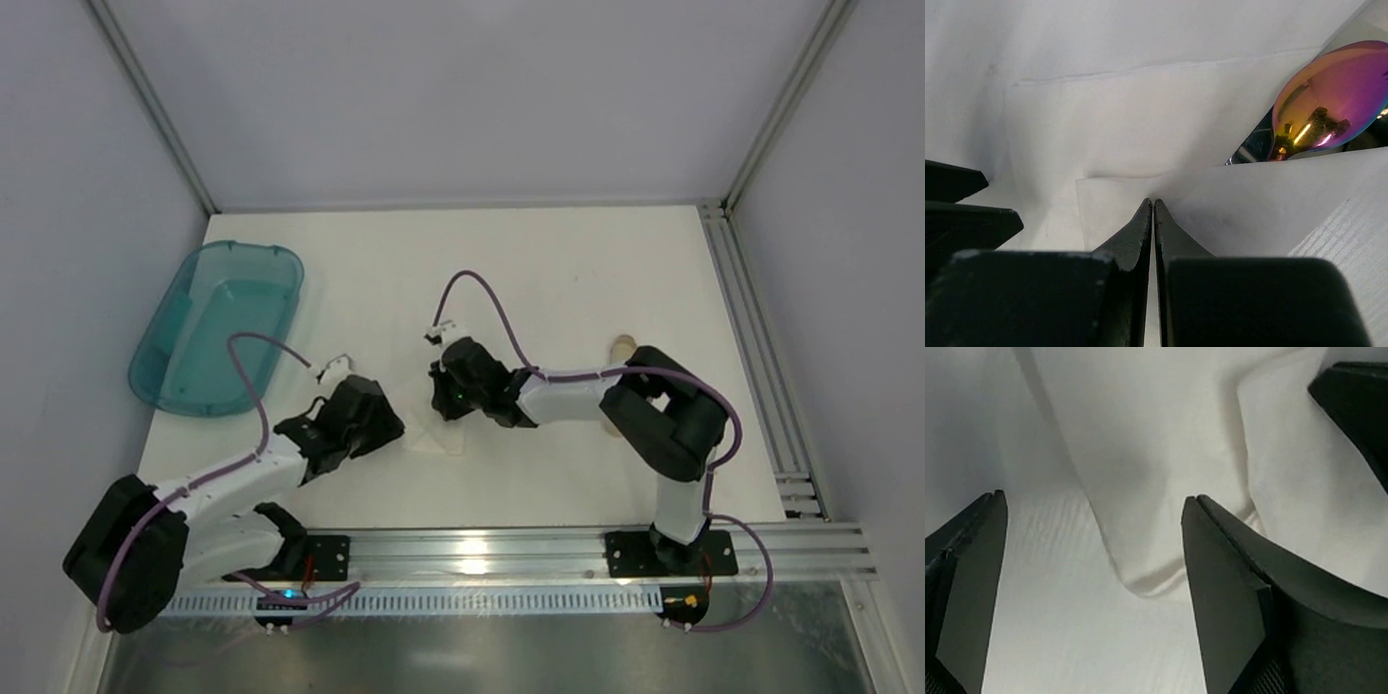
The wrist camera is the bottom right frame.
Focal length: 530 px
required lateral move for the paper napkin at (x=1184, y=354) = right
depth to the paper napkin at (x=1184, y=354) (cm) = 16.1
